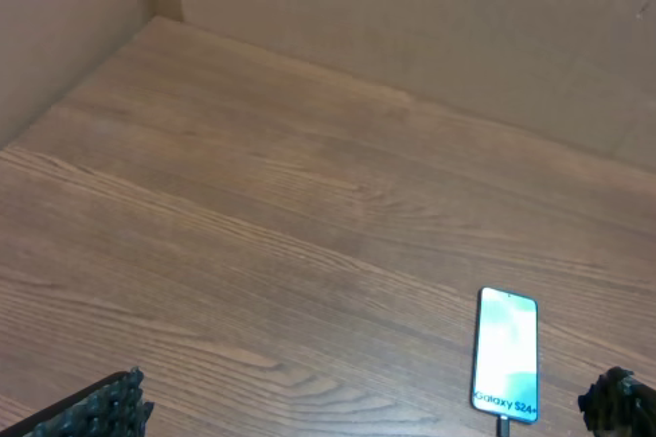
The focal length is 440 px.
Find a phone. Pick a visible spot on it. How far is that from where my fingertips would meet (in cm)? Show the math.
Where the fingertips would meet: at (349, 398), depth ~ 9.5 cm
Phone: at (506, 342), depth ~ 52.7 cm
Ahead = object depth - fingertip depth = 52.7 - 9.5 = 43.2 cm
Right of the fingertips ~ 18.6 cm
Down from the fingertips ~ 8.5 cm
Distance = sqrt(ahead**2 + right**2 + down**2) = sqrt(43.2**2 + 18.6**2 + 8.5**2) = 47.8 cm
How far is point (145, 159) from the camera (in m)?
0.610
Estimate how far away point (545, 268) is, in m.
0.608
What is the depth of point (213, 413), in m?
0.441
